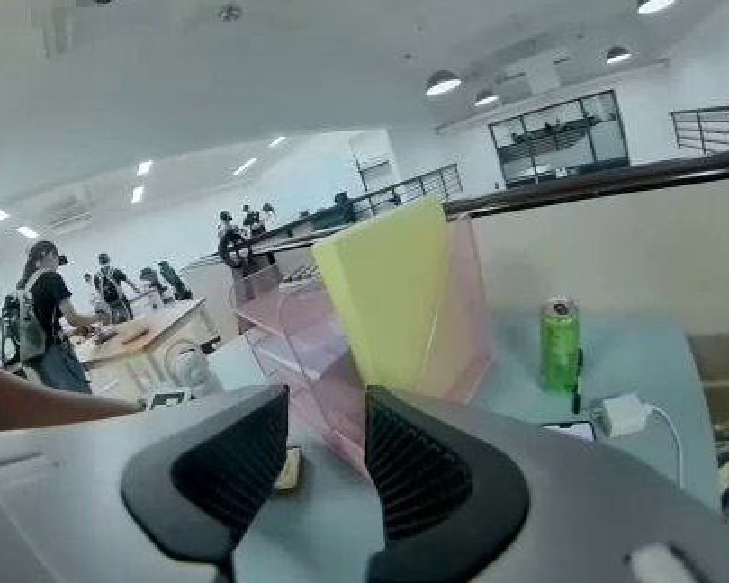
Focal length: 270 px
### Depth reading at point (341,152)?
5.151 m

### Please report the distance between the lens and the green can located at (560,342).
0.346 m

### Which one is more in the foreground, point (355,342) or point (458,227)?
point (355,342)

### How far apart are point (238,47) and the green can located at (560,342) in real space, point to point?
3.766 m

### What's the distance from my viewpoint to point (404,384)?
0.366 m

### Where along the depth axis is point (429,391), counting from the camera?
0.380 m

